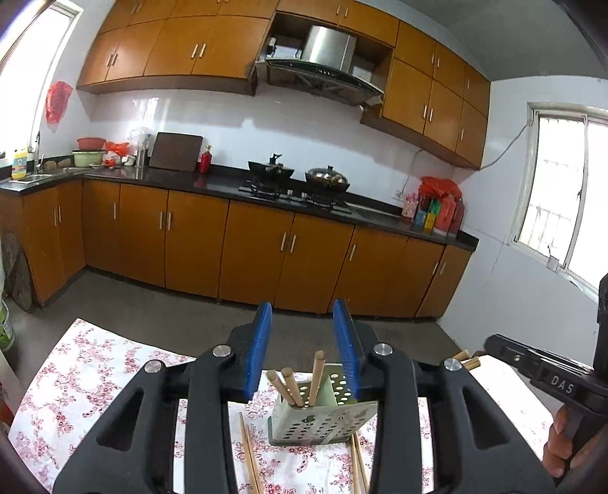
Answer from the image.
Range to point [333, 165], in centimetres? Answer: 180.5 cm
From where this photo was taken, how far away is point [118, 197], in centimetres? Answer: 110.5 cm
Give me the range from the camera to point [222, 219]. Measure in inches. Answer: 50.2 in
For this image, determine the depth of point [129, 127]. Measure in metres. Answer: 1.407 m
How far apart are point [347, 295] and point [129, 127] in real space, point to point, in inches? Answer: 90.0 in
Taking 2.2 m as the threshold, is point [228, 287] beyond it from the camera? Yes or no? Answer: no
